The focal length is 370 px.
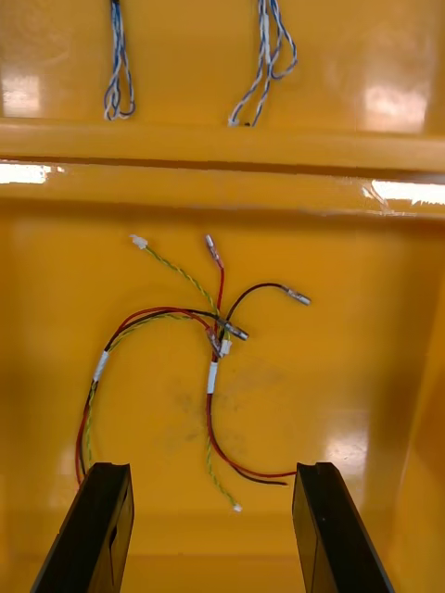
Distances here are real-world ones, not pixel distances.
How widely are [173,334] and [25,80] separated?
171 millimetres

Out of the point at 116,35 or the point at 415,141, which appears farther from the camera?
the point at 116,35

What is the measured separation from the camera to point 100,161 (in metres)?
0.155

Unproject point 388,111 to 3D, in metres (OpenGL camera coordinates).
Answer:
(0.103, 0.109, -0.213)

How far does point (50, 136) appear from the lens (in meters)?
0.152

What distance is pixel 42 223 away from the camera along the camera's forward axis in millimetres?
223

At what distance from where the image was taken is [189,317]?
9.31 inches

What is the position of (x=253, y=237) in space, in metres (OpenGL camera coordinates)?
(0.024, 0.037, -0.229)

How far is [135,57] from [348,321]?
20.6 centimetres

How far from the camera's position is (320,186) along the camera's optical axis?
0.161m

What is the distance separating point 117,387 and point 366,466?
0.642 ft

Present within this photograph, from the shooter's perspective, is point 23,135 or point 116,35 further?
point 116,35

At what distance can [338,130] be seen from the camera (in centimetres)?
21.5

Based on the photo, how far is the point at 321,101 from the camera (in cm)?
21.0

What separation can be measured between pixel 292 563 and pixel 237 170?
0.303m

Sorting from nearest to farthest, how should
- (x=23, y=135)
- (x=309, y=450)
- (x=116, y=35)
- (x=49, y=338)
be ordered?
(x=23, y=135) < (x=116, y=35) < (x=49, y=338) < (x=309, y=450)

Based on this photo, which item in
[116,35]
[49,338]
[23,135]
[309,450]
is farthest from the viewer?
[309,450]

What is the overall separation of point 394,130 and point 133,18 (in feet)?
0.529

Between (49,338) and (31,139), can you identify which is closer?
(31,139)

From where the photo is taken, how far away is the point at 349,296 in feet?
0.793

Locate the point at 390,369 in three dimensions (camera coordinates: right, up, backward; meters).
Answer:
(0.124, -0.051, -0.256)

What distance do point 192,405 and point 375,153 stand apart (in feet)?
0.623

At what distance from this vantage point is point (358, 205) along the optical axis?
0.164 meters
